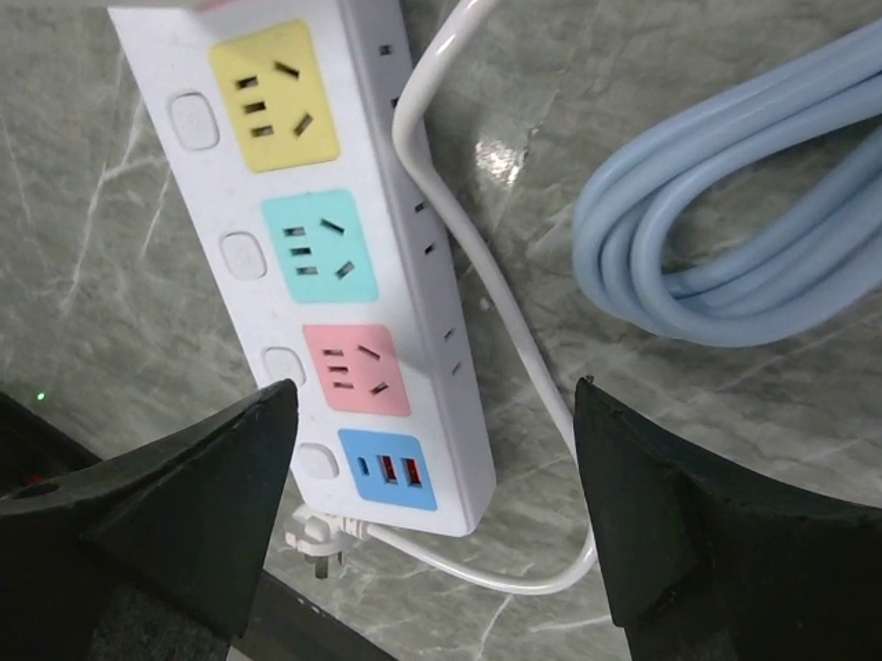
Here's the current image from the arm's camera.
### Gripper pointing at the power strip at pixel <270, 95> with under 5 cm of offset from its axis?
no

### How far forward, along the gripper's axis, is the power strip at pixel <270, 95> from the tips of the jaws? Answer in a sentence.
Looking down the gripper's axis, the fingertips are behind the power strip at pixel <270, 95> by 5.7 cm.

